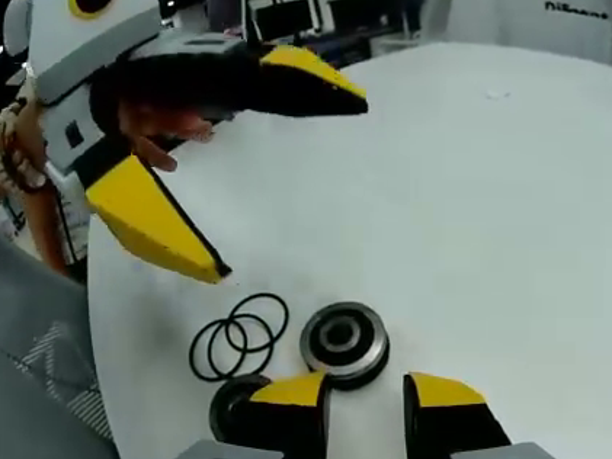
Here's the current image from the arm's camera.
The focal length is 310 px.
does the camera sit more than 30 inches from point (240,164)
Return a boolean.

False

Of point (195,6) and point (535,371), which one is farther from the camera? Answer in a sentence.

Point (195,6) is further.

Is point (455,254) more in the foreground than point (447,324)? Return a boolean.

False

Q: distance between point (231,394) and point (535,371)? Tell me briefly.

About 5.8 inches apart.

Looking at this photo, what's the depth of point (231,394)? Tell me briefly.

5.1 inches or so.

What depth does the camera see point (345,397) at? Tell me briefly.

5.3 inches, roughly.

